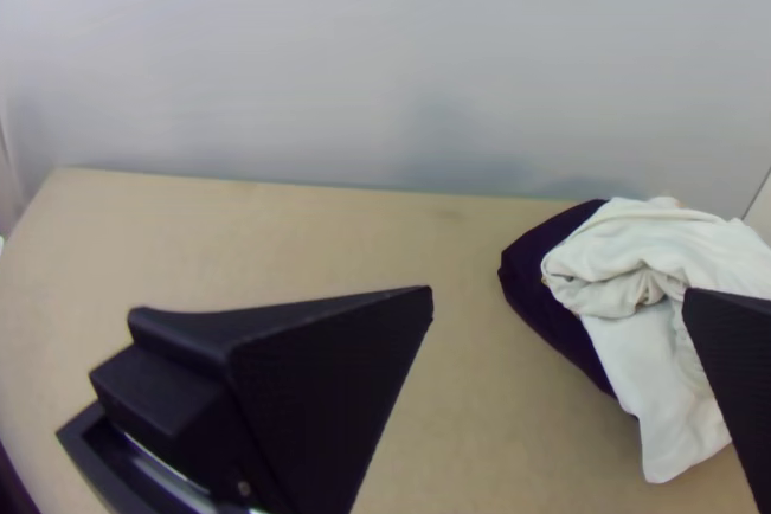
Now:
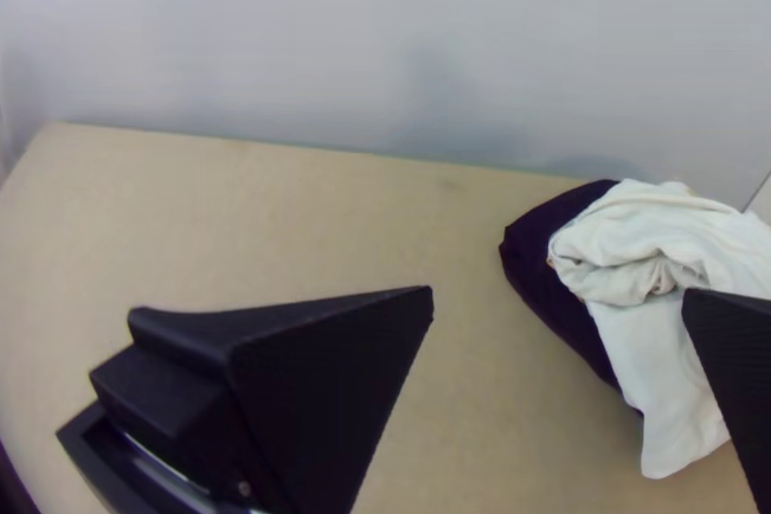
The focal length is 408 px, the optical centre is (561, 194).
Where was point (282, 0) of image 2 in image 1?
[279, 44]
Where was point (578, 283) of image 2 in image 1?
[571, 299]
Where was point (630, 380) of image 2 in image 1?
[624, 388]
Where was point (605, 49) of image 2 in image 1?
[589, 74]
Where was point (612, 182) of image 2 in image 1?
[602, 202]
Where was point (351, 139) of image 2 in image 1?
[352, 174]
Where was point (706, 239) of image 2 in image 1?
[690, 248]
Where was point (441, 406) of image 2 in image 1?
[447, 422]
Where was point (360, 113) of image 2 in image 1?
[359, 149]
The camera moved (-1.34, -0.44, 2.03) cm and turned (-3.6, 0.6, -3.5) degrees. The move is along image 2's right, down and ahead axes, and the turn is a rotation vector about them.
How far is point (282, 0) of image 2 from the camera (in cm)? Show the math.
In image 1: (279, 44)
Lens distortion: too large to triangulate
Estimated depth: about 35.7 cm
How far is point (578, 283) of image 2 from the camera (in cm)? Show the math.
In image 1: (571, 299)
Lens distortion: small
With the camera's turn undone = (571, 299) rotated by (3.6, -0.6, 3.5) degrees = (561, 272)
Shift in x = 561 - 578 = -17 px
Pixels from centre = 561 - 561 = 0 px
Depth = (focal length * move right - pixels from centre * move ahead) / shift = (408 * (-1.34) - 0 * 2.03) / (-17) = (-546.72 - 0) / (-17) = -546.72 / (-17) = 32.2 cm
